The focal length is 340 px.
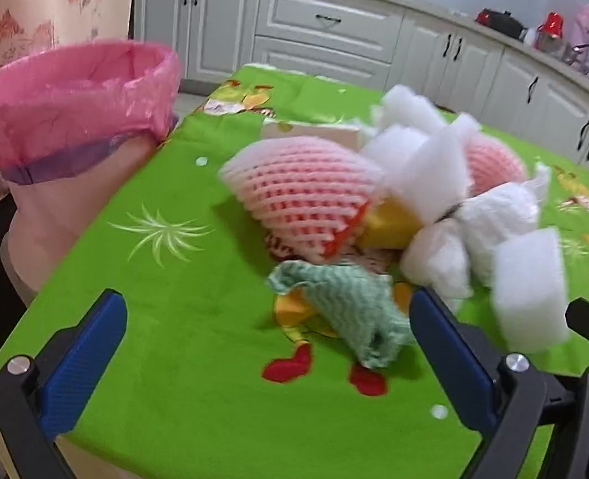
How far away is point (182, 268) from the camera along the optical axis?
226 mm

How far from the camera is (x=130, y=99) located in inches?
9.93

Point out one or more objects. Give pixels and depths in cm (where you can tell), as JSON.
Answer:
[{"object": "pink-lined bin", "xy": [76, 109], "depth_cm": 22.0}, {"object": "pink foam fruit net", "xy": [304, 192]}, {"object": "crumpled green cloth", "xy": [348, 309], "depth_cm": 19.5}, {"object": "green tablecloth", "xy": [182, 331], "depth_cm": 19.4}]

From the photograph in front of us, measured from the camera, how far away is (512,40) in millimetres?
1244

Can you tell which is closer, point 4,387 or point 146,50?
point 4,387

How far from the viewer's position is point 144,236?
0.784 feet

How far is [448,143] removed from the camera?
197mm

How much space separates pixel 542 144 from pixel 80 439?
1.53m

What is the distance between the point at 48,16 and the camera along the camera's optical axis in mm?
327

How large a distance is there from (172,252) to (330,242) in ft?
0.36

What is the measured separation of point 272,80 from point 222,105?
0.479 feet

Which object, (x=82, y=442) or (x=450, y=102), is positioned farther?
(x=450, y=102)

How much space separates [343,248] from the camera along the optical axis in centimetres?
24.4

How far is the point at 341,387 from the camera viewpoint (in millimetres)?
186

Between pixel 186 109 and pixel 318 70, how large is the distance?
2.468 ft

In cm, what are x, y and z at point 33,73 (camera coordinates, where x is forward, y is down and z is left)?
(31.3, -20.9, 34.5)

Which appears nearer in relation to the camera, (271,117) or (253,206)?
(253,206)

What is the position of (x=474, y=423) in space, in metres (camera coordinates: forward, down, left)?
(0.071, 0.049, -0.047)
